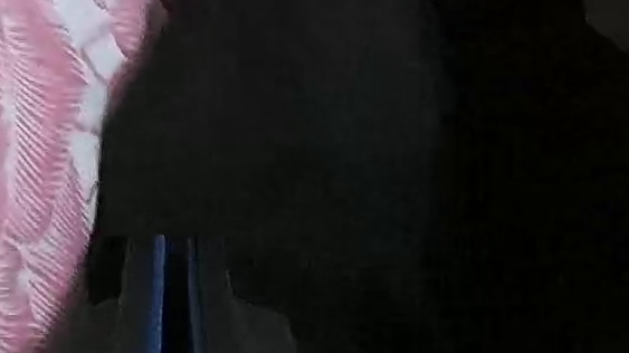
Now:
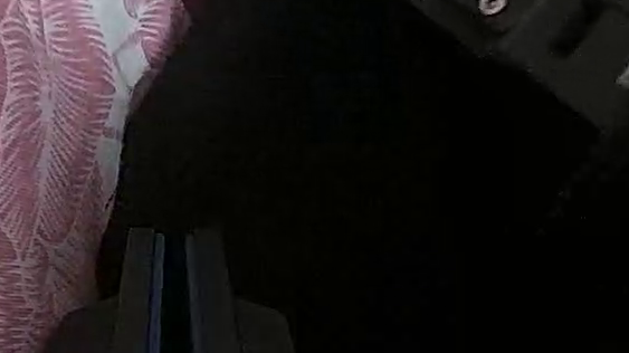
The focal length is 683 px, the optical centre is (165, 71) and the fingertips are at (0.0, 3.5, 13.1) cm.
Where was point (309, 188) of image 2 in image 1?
[298, 175]
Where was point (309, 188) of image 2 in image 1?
[298, 175]
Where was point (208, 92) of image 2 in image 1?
[194, 85]
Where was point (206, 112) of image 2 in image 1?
[184, 101]
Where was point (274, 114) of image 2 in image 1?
[255, 100]
